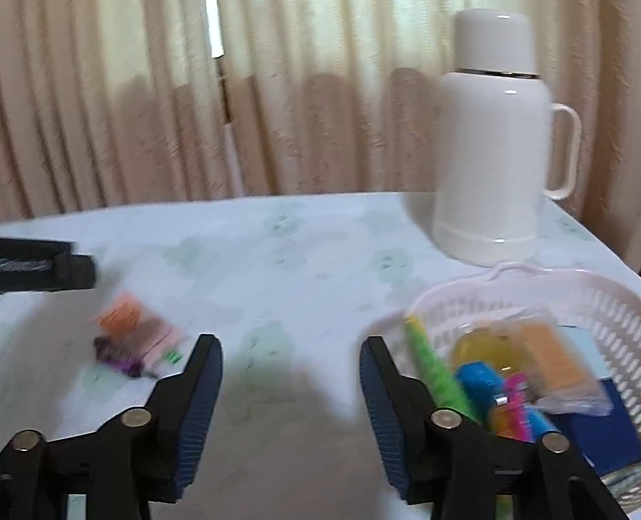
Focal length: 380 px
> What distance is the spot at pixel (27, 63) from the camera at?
690 mm
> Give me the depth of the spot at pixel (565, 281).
214 mm
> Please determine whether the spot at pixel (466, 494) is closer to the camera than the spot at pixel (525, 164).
Yes
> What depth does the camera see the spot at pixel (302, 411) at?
227 mm
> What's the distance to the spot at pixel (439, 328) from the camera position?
212 mm
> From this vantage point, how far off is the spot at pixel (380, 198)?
479 mm
